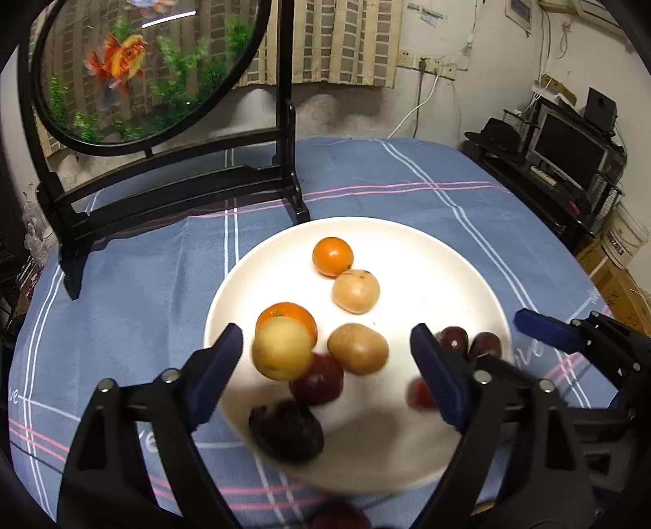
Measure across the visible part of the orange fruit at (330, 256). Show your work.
True span ≈ 3.8 cm
Edge pixels: (314, 267), (349, 245)
Span in pixels = sqrt((349 - 314)^2 + (267 - 245)^2) = 41 px
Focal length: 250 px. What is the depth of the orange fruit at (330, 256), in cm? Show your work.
Distance = focal length * true span / span in pixels = 250 * 3.8 / 41 = 23.2 cm
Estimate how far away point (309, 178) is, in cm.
36.9
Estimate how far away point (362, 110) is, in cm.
87.0
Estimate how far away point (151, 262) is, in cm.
24.2
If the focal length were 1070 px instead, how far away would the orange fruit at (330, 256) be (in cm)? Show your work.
Distance = focal length * true span / span in pixels = 1070 * 3.8 / 41 = 99.2 cm
